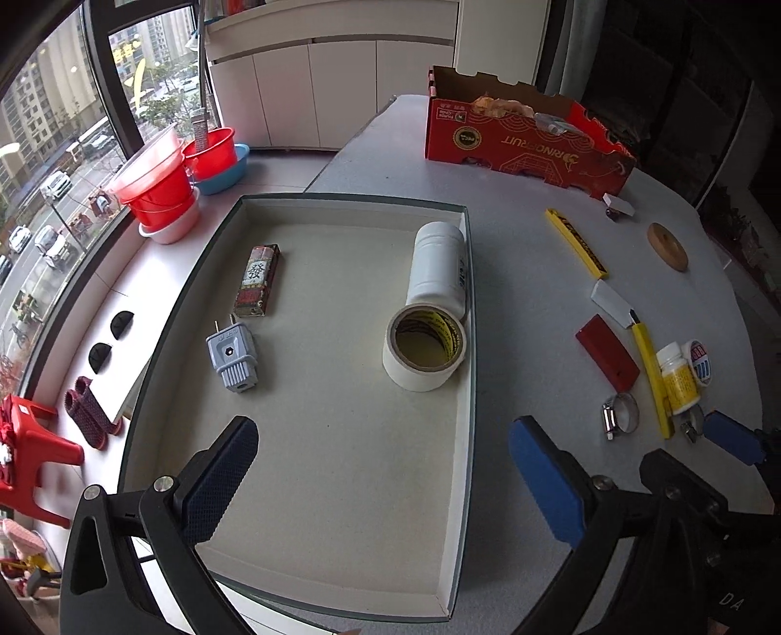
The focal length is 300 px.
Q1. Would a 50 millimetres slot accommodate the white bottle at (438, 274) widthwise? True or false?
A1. True.

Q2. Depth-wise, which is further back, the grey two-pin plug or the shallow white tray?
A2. The grey two-pin plug.

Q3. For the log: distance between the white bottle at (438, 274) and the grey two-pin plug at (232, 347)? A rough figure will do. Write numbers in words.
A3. One hundred forty-two millimetres.

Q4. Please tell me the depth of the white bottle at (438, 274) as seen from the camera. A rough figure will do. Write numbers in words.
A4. One hundred eighty-six millimetres.

